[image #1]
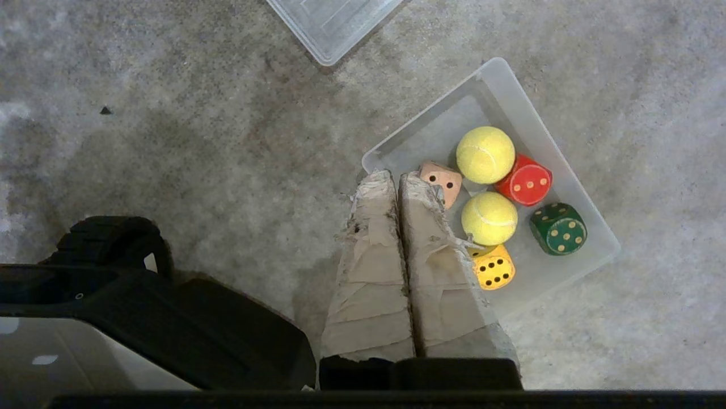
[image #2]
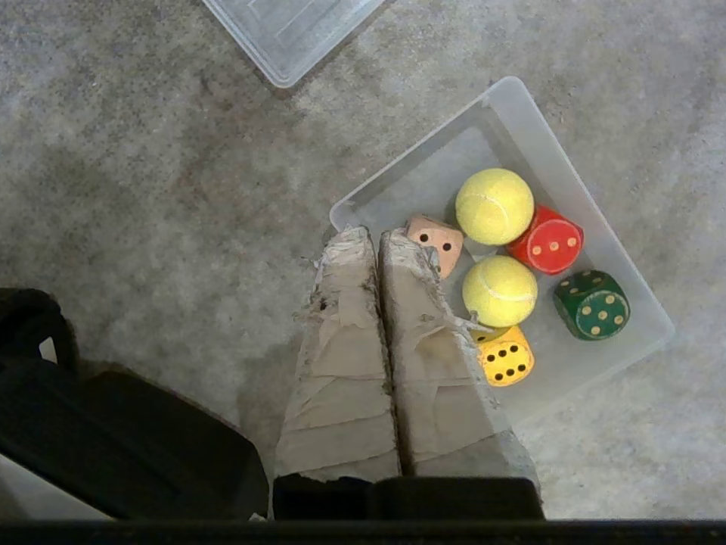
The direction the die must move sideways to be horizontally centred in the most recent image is left.
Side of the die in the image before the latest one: right.
